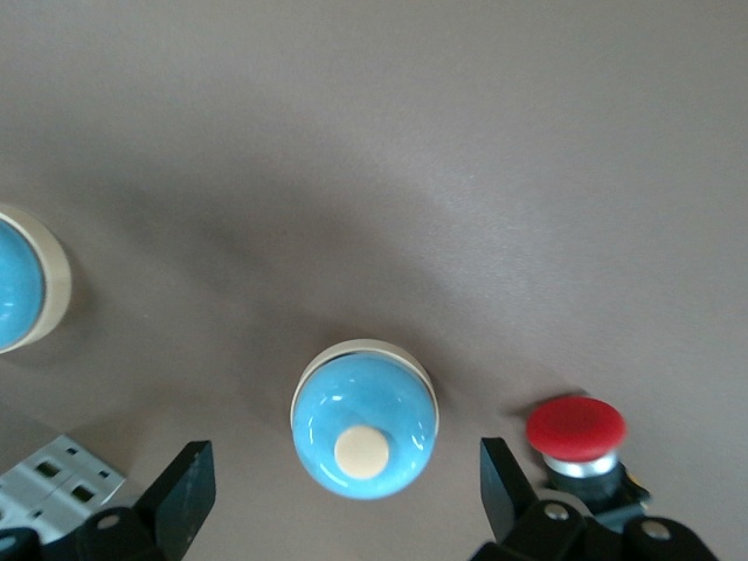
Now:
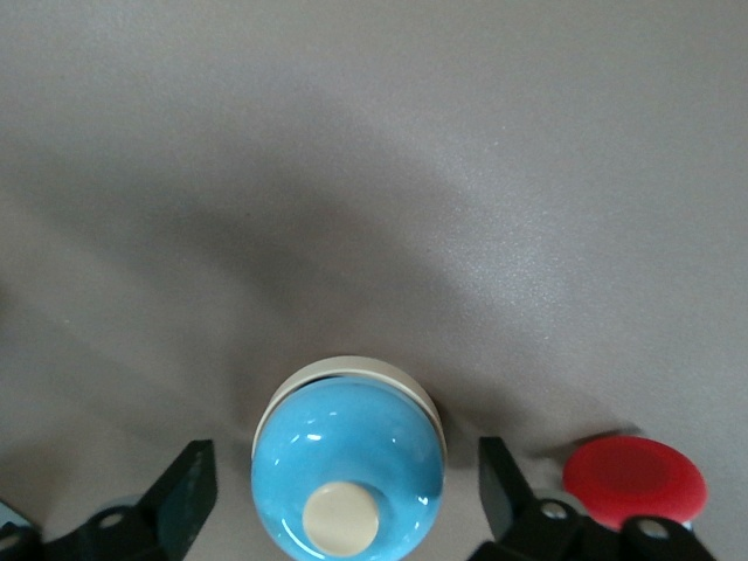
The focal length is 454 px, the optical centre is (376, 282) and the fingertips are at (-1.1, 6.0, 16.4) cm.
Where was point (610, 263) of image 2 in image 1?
[561, 265]
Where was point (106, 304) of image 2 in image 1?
[175, 301]
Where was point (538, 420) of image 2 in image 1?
[507, 386]
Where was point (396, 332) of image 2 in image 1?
[398, 319]
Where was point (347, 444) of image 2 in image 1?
[363, 401]
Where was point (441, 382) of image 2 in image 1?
[432, 357]
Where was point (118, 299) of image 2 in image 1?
[184, 297]
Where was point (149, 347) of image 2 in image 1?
[209, 334]
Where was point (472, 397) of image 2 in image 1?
[456, 368]
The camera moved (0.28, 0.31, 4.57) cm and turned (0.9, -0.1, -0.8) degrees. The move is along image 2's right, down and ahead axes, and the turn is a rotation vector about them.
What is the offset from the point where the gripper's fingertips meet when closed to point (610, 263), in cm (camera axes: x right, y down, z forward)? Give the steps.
In image 1: (561, 265)
Lens distortion: small
Corrected for the turn = (561, 265) rotated by (-0.9, 0.1, 0.8) degrees = (562, 275)
Disparity in x = 562 - 610 = -48 px
Pixels from centre = 562 - 376 = 186 px
Depth = (focal length × move right - pixels from centre × move ahead) / disparity = (454 × 0.28 - 186 × 4.57) / (-48) = (127.12 - 850.02) / (-48) = -722.9 / (-48) = 15.1 cm
Right of the camera = (x - centre x) × depth / focal length = (610 - 376) × 15.1 / 454 = 7.8 cm
Down from the camera = (y - centre y) × depth / focal length = (263 - 282) × 15.1 / 454 = -0.6 cm
Offset = (right, down, depth) - fingertips = (7.8, -0.6, 15.1) - (-1.1, 6.0, 16.4) = (8.9, -6.6, -1.3) cm
Would the fingertips close on that exact spot? no
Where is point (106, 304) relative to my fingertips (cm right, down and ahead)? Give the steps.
In image 1: (175, 301)
Lens distortion: small
Corrected for the turn = (175, 301) rotated by (-0.9, 0.1, 0.8) degrees = (176, 305)
Disparity in x = 176 - 106 = 70 px
Pixels from centre = 176 - 376 = -200 px
Depth = (focal length × move right - pixels from centre × move ahead) / disparity = (454 × 0.28 - (-200) × 4.57) / 70 = (127.12 - (-914)) / 70 = 1041.12 / 70 = 14.9 cm
Right of the camera = (x - centre x) × depth / focal length = (106 - 376) × 14.9 / 454 = -8.9 cm
Down from the camera = (y - centre y) × depth / focal length = (304 - 282) × 14.9 / 454 = 0.7 cm
Offset = (right, down, depth) - fingertips = (-8.9, 0.7, 14.9) - (-1.1, 6.0, 16.4) = (-7.8, -5.3, -1.5) cm
Would the fingertips close on that exact spot? no
